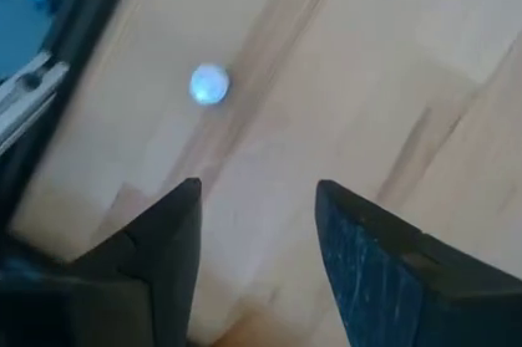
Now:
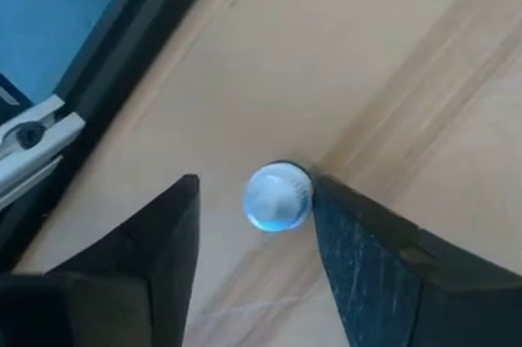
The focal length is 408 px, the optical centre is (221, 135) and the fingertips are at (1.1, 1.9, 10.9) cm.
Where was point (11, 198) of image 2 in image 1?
[20, 133]
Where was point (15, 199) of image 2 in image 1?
[25, 132]
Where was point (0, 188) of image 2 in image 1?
[13, 125]
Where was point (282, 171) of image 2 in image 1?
[208, 70]
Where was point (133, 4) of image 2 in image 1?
out of view
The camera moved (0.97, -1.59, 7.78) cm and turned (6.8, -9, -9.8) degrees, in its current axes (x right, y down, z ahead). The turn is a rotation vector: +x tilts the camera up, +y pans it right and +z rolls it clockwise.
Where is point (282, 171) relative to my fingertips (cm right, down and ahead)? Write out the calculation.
Same point in image 1: (208, 70)
Lens distortion: small
Corrected for the turn = (208, 70) rotated by (-6.8, 9, 9.8) degrees = (279, 123)
Shift in y = 123 - 171 = -48 px
Pixels from centre = 123 - 135 = -12 px
Depth = (focal length * move down - pixels from centre * move ahead) / shift = (408 * (-1.59) - (-12) * 7.78) / (-48) = (-648.72 - (-93.36)) / (-48) = -555.36 / (-48) = 11.6 cm
Right of the camera = (x - centre x) * depth / focal length = (282 - 221) * 11.6 / 408 = 1.7 cm
Down from the camera = (y - centre y) * depth / focal length = (171 - 135) * 11.6 / 408 = 1.0 cm
Offset = (right, down, depth) - fingertips = (1.7, 1.0, 11.6) - (1.1, 1.9, 10.9) = (0.6, -0.9, 0.7) cm
Between the fingers? maybe
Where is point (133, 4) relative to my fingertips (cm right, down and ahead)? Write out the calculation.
Same point in image 1: out of view, so can't triangulate
Depth by eye ~ 14.5 cm
Right of the camera = (x - centre x) * depth / focal length = (133 - 221) * 14.5 / 408 = -3.1 cm
Down from the camera = (y - centre y) * depth / focal length = (4 - 135) * 14.5 / 408 = -4.7 cm
Offset = (right, down, depth) - fingertips = (-3.1, -4.7, 14.5) - (1.1, 1.9, 10.9) = (-4.2, -6.6, 3.6) cm
Between the fingers? no
